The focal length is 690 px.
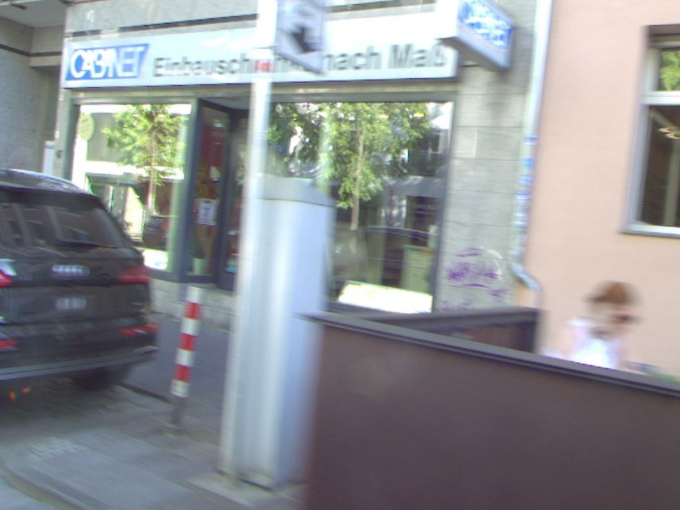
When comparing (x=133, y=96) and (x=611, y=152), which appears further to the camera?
(x=133, y=96)

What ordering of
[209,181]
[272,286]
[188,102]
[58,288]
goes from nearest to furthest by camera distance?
[272,286] < [58,288] < [188,102] < [209,181]

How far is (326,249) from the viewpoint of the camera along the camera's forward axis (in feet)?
13.2

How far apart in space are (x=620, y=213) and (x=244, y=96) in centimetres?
496

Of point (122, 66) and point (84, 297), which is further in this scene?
point (122, 66)

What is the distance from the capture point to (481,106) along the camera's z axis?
264 inches

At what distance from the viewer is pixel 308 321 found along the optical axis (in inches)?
155

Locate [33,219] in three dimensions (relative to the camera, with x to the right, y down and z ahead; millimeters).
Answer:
(-1982, -222, 4805)

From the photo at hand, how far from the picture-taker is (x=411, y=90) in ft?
23.7

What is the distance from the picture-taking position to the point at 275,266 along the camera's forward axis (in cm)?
392

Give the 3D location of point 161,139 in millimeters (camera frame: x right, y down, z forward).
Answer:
(-2803, -1768, 11461)

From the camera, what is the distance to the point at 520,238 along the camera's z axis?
247 inches

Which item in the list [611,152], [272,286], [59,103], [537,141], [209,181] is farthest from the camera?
[209,181]

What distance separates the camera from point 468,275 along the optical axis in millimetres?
6685

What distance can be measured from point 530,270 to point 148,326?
3.38 meters

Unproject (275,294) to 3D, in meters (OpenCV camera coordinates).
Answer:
(-0.34, 0.21, 3.91)

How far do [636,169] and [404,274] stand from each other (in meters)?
4.14

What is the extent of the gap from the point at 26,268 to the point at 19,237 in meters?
0.23

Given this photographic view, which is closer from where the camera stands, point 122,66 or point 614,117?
point 614,117

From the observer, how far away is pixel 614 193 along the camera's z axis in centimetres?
587

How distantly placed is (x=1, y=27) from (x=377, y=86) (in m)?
8.25

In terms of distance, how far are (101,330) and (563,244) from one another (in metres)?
3.90

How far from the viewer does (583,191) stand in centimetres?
604
